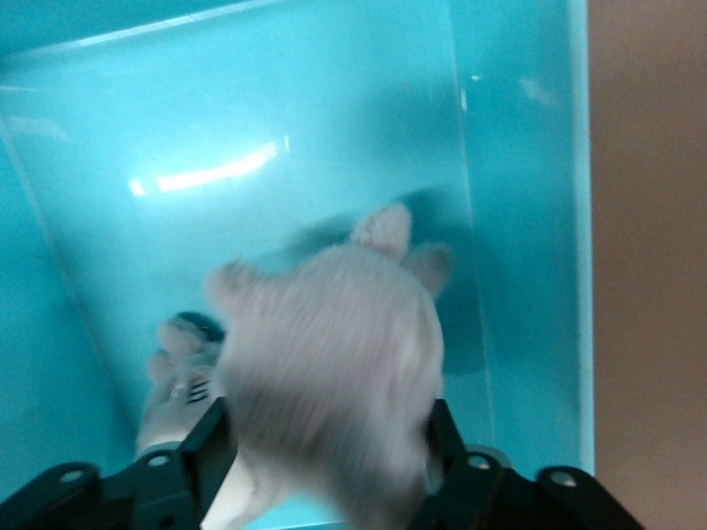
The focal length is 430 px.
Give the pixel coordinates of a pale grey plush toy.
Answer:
(331,353)

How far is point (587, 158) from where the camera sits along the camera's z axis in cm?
11.0

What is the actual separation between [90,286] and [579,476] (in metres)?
0.241

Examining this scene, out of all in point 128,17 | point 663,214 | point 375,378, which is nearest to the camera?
point 375,378

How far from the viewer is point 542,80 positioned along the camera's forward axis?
0.121 metres

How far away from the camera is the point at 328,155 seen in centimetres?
20.8

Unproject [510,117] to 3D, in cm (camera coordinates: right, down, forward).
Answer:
(5.4, -5.3, 14.8)

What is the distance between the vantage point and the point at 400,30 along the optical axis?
0.624 ft

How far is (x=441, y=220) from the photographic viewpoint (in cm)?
21.7

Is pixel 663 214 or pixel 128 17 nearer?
pixel 128 17

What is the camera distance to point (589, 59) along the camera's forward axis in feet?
0.630

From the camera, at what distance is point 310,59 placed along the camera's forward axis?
7.67 inches

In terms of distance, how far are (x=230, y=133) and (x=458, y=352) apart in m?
0.167

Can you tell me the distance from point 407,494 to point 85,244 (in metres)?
0.202

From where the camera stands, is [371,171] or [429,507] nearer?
[429,507]

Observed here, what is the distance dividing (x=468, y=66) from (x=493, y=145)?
1.51 inches

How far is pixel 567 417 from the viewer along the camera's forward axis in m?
0.150

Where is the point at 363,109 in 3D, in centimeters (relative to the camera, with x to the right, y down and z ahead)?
(0.3, -7.5, 20.1)
